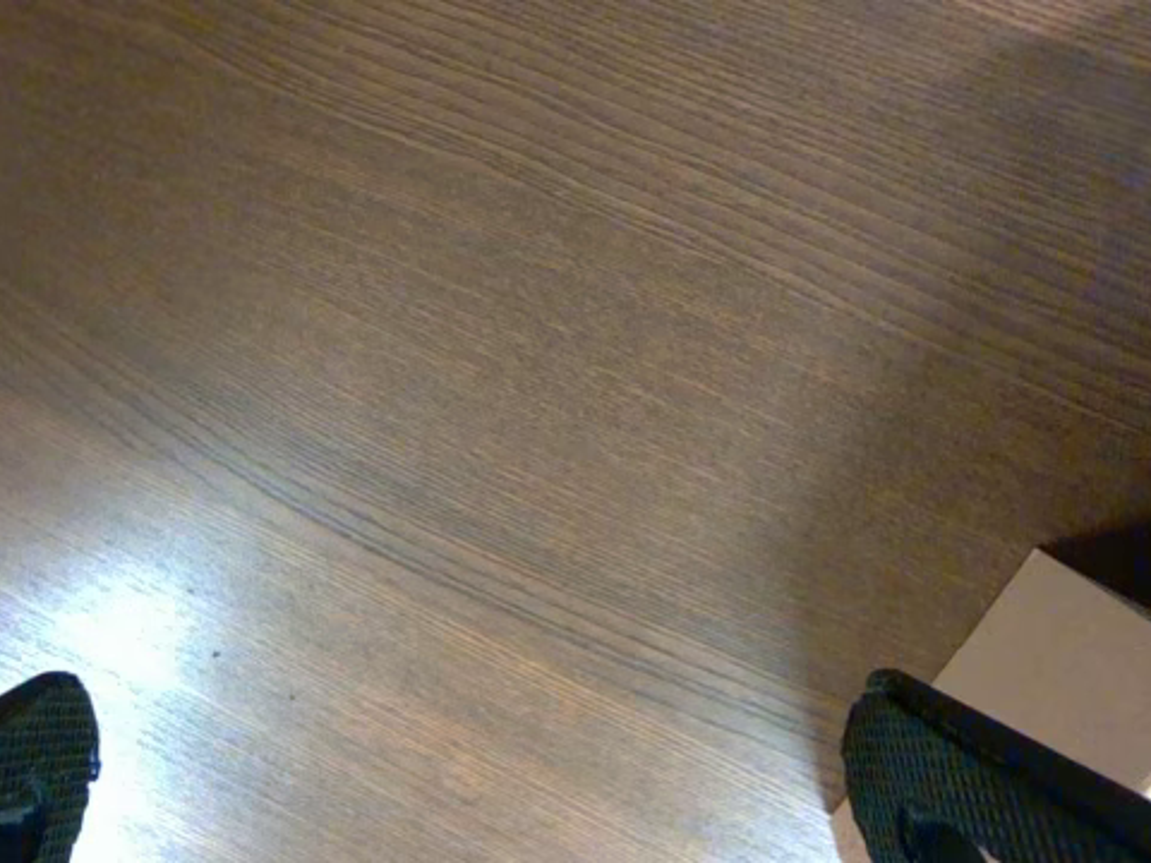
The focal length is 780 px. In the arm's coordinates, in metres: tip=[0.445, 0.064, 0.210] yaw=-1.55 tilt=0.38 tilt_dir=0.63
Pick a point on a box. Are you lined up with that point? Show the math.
Box: at (1109, 682)
Spot straight below the gripper: (608, 439)
Offset right in the image ≈ 0.146 m
Offset up in the image ≈ -0.051 m
Image right, in the arm's axes = (cos(yaw), sin(yaw)) = (cos(-1.55), sin(-1.55)) = (0.021, -1.000)
Image up, in the arm's axes = (-sin(yaw), cos(yaw)) = (1.000, 0.021)
Move = offset right · image right + offset up · image up = 0.146 · (0.021, -1.000) + (-0.051) · (1.000, 0.021) = (-0.048, -0.147) m
Goal = tip + move = (0.445, 0.064) + (-0.048, -0.147) = (0.397, -0.083) m
Length of the move = √((-0.048)² + (-0.147)²) = 0.155 m
Lined up (within 0.02 m)? 0.155 ≥ 0.02, so no
